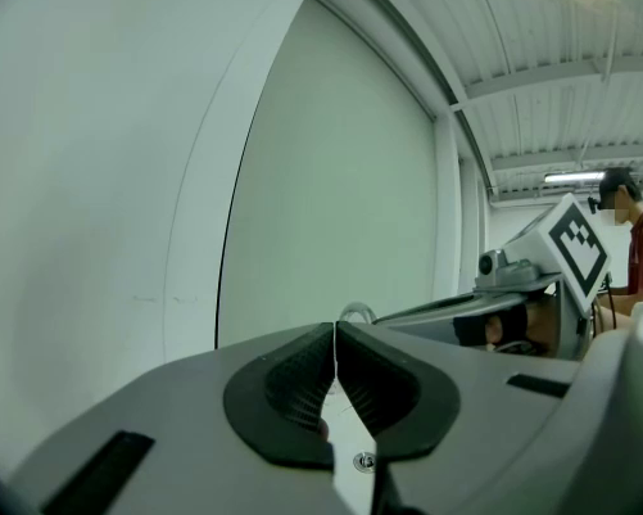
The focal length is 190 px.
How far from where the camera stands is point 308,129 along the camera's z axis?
0.609 m

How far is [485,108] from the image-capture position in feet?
5.222

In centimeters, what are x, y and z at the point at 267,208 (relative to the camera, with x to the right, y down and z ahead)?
(-15.8, -14.0, 54.2)

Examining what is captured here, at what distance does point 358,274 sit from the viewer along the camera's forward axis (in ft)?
2.641

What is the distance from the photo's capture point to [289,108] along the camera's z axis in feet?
1.814

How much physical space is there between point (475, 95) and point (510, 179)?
12.190ft

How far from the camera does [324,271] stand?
68.7cm

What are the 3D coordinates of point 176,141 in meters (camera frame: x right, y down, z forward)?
(-0.264, -0.197, 0.266)

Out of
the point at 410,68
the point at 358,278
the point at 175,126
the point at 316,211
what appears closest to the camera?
the point at 175,126

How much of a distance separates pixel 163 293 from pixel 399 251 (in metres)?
1.033

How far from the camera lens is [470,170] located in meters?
2.314

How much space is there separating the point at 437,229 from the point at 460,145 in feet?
6.095

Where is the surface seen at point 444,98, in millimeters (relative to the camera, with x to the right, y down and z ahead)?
(1224, -1577, 1326)

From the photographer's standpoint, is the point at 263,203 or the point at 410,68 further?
the point at 410,68

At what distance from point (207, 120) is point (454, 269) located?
5.726 ft

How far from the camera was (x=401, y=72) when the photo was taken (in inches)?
42.44

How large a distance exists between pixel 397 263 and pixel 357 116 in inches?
31.44

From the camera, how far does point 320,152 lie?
64.8 cm

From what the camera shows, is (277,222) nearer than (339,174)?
Yes

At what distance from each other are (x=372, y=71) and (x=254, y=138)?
102.8cm

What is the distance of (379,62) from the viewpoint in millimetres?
916

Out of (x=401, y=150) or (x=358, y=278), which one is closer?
(x=358, y=278)

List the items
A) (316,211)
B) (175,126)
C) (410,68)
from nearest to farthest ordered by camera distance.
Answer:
(175,126) < (316,211) < (410,68)
